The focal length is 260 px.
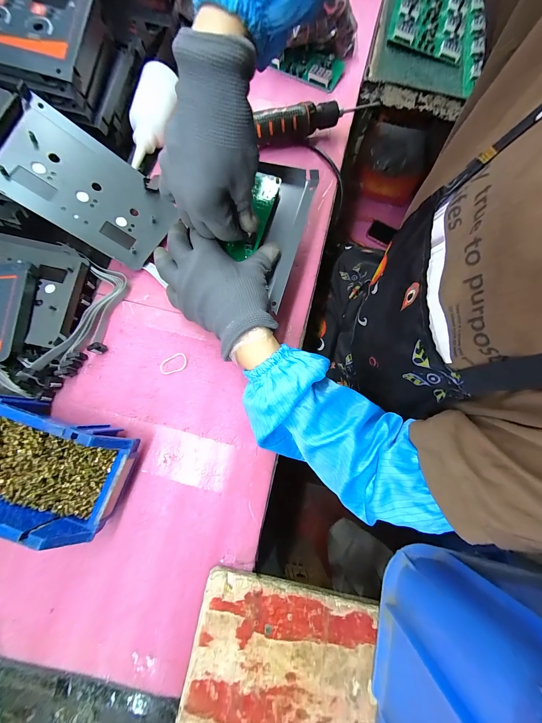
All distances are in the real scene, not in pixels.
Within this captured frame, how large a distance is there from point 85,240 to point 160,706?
20.05 inches

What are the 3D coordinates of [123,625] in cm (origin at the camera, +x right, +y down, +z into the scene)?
(-15.1, 27.1, 26.2)

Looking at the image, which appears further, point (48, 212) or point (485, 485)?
point (48, 212)

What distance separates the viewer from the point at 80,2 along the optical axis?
0.970 ft

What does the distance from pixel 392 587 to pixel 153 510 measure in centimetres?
26.8

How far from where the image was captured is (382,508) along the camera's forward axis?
0.215 meters

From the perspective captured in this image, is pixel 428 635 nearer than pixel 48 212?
Yes

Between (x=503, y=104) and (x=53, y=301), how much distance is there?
0.477m

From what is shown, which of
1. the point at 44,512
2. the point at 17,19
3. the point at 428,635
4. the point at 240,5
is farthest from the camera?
the point at 17,19

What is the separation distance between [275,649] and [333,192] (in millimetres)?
591

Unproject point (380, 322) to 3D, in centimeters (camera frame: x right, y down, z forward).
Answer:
(12.3, -4.4, 28.6)

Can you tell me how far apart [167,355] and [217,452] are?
0.454 ft

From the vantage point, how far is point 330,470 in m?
0.248

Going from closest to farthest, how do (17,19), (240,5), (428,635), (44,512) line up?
(240,5)
(428,635)
(44,512)
(17,19)

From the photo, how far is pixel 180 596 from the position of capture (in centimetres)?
27.0

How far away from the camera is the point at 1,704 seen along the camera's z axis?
24.5 cm

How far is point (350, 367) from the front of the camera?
17.54 inches

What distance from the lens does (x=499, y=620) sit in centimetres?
19.0

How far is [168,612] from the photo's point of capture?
10.48 inches

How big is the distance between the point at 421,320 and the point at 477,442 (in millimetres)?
103

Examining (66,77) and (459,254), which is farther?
(66,77)

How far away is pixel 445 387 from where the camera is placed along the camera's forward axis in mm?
218

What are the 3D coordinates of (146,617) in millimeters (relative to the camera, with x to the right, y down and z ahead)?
(-129, 265, 265)
